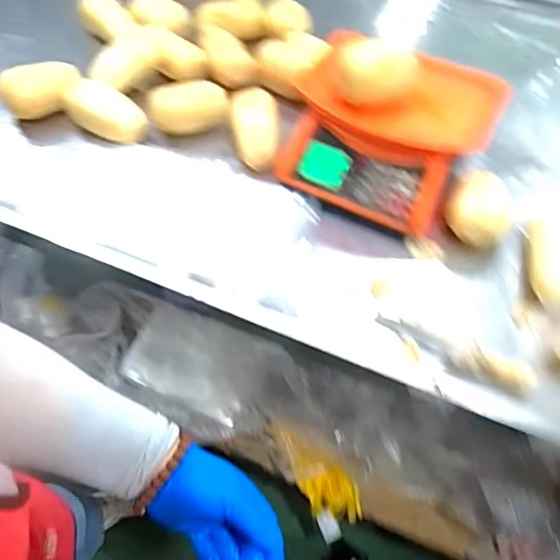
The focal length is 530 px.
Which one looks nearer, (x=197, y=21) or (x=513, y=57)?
(x=197, y=21)

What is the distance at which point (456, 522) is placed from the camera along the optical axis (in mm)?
1015

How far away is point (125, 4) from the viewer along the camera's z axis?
1056 mm

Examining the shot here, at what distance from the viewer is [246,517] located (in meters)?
0.431

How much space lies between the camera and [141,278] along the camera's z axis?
68.3cm

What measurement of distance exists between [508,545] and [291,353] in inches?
22.14

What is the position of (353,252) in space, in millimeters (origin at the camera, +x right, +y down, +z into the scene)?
(108, -41, 775)

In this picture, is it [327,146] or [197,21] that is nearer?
[327,146]

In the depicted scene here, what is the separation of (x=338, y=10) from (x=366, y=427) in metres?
1.082

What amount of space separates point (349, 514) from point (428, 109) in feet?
2.509

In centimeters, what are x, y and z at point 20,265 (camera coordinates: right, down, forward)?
(-56.1, -3.2, 113.8)

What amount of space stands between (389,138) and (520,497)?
2.018 ft

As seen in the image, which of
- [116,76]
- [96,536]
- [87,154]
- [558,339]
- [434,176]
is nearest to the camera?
[558,339]

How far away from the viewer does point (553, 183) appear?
2.749ft

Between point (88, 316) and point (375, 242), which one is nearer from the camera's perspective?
point (375, 242)

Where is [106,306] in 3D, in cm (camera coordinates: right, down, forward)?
(-38.2, 5.8, 115.4)

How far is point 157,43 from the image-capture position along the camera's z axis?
0.959 metres

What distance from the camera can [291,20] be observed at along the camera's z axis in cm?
106.2

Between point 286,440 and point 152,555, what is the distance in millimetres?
442

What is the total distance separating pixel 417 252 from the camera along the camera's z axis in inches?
29.72

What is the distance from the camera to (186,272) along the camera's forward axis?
697mm

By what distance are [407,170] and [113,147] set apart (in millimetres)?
471

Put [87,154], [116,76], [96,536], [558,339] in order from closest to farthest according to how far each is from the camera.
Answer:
[558,339]
[87,154]
[116,76]
[96,536]
